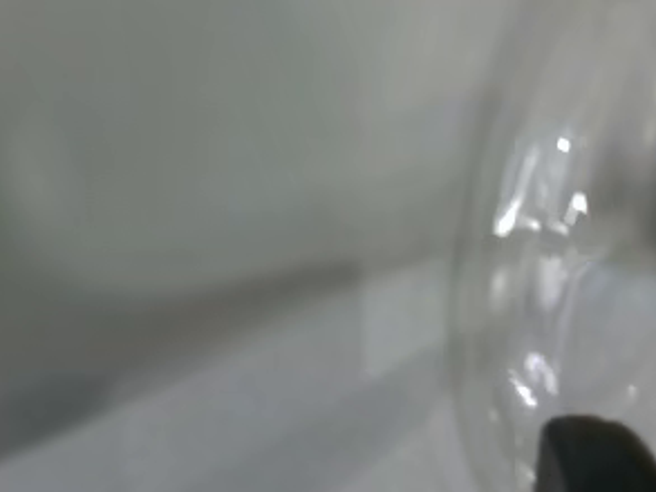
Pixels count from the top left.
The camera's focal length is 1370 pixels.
From where this photo was taken, how far away is the spot at column 209, row 115? No need to be exact.
=> 132mm
From where this photo was taken, how far away is the spot at column 267, row 419? No need to be exact.
=> 150mm
From where this photo was taken, how far away is the spot at column 330, row 238? No need to be exact.
=> 152mm
From where this photo was taken, how far away is the spot at column 86, row 218? No need to be exact.
=> 122mm
From where this photo was taken, how far away is the spot at column 307, row 108? No need to be exact.
=> 144mm
From where this photo was taken, how far away is the spot at column 151, row 81? No need to be exact.
=> 125mm
camera to the spot at column 325, row 19 distance pls
No need to be exact.
=> 144mm
